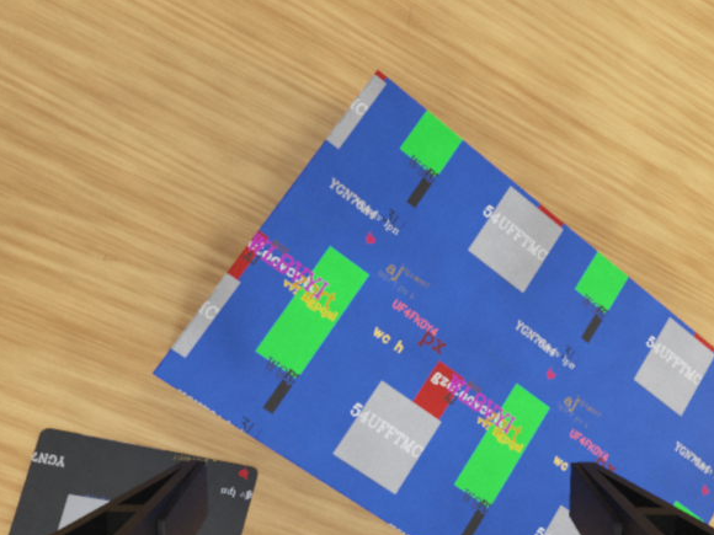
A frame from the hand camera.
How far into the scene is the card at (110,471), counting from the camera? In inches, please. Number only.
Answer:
9
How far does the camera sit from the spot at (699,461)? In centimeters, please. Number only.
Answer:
23
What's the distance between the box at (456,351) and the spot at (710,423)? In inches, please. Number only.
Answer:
5
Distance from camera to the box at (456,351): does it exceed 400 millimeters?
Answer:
No.
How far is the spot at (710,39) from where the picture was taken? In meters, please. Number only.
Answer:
0.30
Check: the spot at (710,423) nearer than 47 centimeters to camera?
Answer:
Yes.
